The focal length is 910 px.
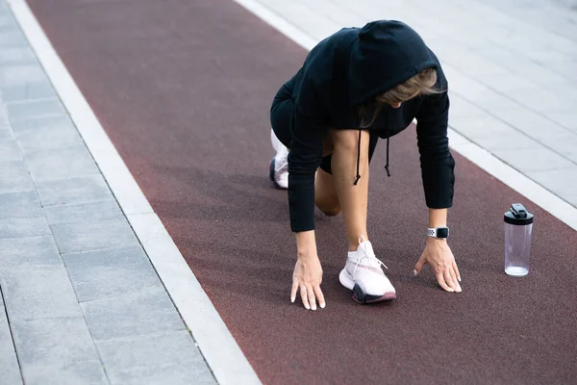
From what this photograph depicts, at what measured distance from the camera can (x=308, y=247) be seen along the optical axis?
3986 mm

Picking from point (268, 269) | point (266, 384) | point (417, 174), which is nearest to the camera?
point (266, 384)

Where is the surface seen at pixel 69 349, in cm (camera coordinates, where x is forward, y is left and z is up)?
(368, 88, -63)

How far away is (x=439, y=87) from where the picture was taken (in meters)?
3.78

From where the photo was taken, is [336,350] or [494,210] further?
[494,210]

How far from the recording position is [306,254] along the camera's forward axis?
399 centimetres

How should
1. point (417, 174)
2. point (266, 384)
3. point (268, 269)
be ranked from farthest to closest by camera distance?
point (417, 174)
point (268, 269)
point (266, 384)

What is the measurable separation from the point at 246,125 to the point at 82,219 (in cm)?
214

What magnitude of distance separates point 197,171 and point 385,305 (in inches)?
84.0

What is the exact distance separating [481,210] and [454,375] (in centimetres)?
187

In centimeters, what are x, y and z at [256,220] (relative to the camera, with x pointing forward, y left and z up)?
(513, 18, -16)

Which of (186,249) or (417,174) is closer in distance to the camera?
(186,249)

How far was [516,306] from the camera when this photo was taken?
4.15 m

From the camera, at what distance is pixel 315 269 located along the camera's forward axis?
4020mm

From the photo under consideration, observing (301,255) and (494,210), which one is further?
(494,210)

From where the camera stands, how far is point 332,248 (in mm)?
4781

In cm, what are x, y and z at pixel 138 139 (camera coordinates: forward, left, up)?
(656, 107, 38)

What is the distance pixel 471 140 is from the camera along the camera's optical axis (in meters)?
6.45

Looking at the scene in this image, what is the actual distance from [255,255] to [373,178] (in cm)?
139

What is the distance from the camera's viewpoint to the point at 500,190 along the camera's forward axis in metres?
5.58

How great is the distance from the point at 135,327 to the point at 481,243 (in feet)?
6.39

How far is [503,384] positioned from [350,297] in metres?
0.93

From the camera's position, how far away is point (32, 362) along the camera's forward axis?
3.59 metres
